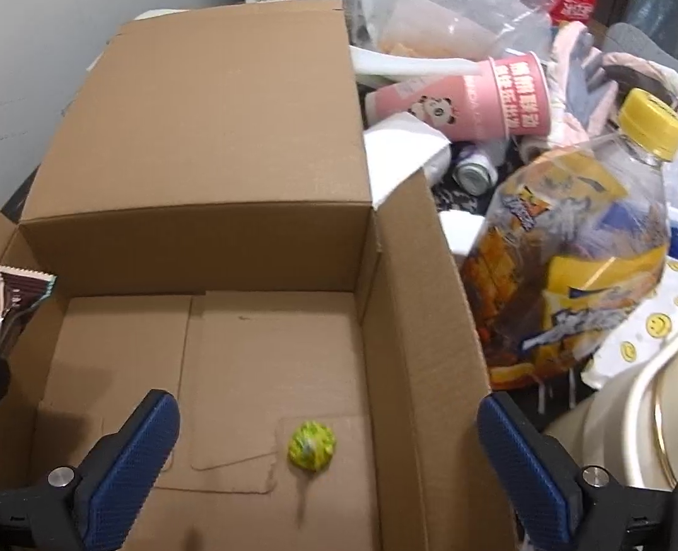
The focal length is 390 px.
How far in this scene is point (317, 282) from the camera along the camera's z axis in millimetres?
267

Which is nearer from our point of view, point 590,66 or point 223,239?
point 223,239

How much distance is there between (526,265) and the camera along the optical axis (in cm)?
15.6

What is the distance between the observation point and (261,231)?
0.736ft

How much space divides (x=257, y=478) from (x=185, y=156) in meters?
0.196

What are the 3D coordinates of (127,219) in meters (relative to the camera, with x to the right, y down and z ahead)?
(-0.125, -0.034, 0.204)

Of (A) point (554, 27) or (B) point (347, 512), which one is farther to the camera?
(A) point (554, 27)

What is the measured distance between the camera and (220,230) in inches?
8.66

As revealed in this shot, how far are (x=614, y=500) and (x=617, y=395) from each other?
0.291ft

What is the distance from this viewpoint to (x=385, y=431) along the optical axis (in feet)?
0.614

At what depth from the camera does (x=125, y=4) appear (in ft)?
1.433

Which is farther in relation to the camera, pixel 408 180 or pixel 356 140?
pixel 356 140

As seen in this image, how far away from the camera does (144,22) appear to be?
0.294m

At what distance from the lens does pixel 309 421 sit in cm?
22.0

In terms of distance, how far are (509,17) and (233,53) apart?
0.959 ft

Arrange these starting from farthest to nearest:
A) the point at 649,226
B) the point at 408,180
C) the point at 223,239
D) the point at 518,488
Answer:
the point at 223,239
the point at 408,180
the point at 649,226
the point at 518,488

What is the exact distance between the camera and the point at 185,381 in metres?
0.228

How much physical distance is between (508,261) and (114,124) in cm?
26.4

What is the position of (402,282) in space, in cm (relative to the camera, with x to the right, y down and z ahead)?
(2.9, 0.3, 17.5)

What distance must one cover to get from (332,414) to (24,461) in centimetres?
21.4

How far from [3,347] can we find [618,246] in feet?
0.829

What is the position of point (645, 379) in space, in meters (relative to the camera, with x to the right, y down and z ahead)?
(0.117, 0.039, 0.110)

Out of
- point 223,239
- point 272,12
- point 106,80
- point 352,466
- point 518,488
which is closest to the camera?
point 518,488
